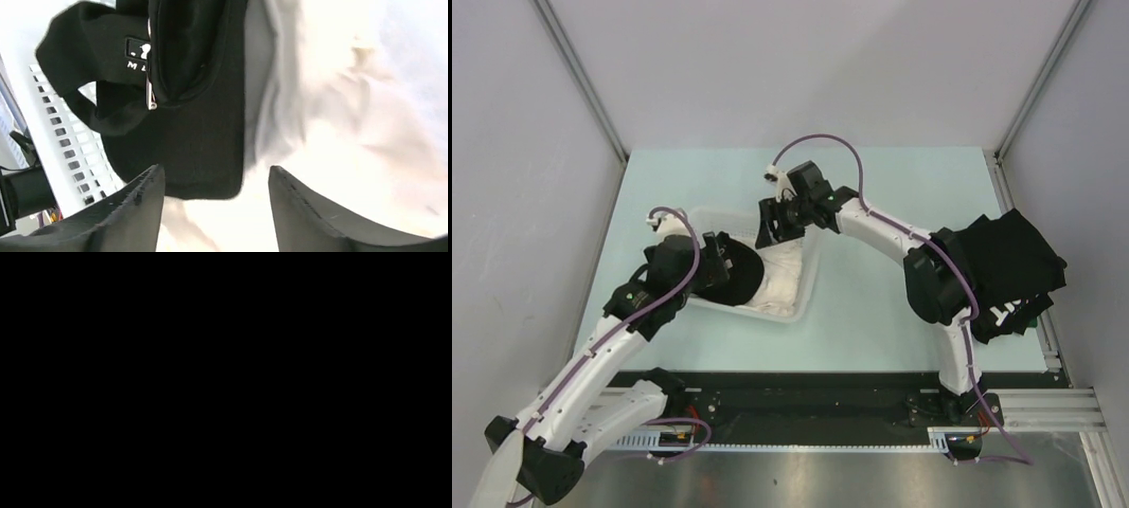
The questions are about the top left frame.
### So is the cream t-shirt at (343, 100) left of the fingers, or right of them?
right

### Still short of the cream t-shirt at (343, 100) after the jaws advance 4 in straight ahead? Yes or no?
no

